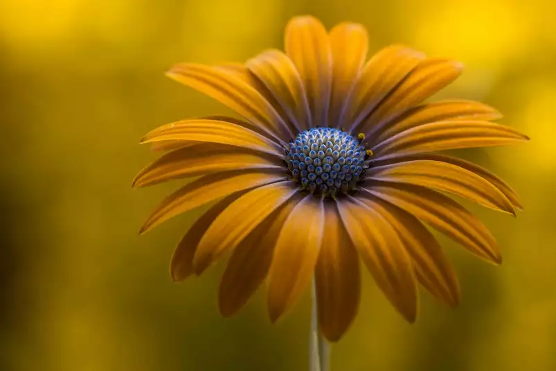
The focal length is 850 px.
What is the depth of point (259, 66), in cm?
15.7
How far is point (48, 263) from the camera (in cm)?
18.6
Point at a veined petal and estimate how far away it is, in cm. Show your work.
Position in the image: (447, 137)
Edge pixels: (372, 148), (526, 136)
Apparent size = √((526 - 372)² + (148 - 136)²) = 154 px
Actual size ≈ 2.6 cm
Depth = focal length · actual size / apparent size = 850 · 2.6 / 154 = 14.4 cm
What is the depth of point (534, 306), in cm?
18.6
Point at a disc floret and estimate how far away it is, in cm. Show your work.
Position in the image: (327, 160)
Edge pixels: (285, 157), (368, 165)
Apparent size = √((368 - 285)² + (165 - 157)²) = 83 px
Actual size ≈ 1.4 cm
Depth = focal length · actual size / apparent size = 850 · 1.4 / 83 = 14.3 cm
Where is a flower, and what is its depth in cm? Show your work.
Position in the image: (328, 174)
Edge pixels: (137, 177), (497, 177)
Apparent size = 497 - 137 = 360 px
Actual size ≈ 5.9 cm
Depth = focal length · actual size / apparent size = 850 · 5.9 / 360 = 13.9 cm
